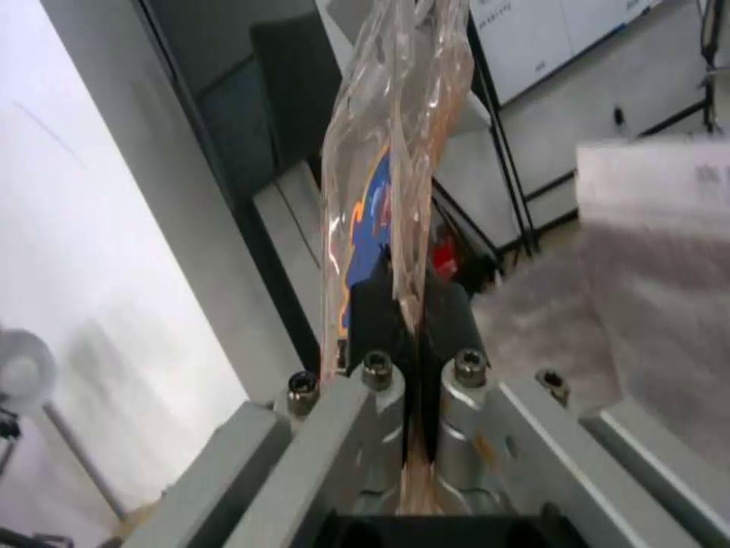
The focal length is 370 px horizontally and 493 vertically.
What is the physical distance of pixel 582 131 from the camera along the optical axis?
2704mm

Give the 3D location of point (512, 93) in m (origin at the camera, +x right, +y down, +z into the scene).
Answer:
(0.976, -0.915, 2.475)

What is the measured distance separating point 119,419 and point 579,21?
2.804m

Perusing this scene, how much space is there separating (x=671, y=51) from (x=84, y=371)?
3424mm

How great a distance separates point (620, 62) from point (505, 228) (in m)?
1.133

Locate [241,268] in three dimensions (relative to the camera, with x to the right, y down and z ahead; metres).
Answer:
(-0.302, -0.013, 0.893)

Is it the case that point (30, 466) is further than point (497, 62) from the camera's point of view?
No

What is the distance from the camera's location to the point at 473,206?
3.019 metres

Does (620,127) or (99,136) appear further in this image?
(620,127)

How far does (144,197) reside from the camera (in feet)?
2.328

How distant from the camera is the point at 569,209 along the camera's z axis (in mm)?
2827

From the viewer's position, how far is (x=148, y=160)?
73.8 centimetres

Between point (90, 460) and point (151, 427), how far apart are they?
0.261m

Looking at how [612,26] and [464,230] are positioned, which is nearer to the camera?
[612,26]

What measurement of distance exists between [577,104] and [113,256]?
2.922 metres

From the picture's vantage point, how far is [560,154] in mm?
2778

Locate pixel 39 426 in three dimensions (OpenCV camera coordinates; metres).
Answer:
(-0.827, 0.286, 0.929)

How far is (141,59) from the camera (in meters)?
0.775

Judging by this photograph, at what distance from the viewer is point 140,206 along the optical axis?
2.347 feet

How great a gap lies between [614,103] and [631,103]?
110 mm

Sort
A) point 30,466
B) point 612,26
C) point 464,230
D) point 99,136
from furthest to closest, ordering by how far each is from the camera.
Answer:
1. point 464,230
2. point 612,26
3. point 30,466
4. point 99,136

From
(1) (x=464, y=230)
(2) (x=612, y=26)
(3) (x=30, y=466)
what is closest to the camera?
(3) (x=30, y=466)

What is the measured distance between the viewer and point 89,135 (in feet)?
2.260
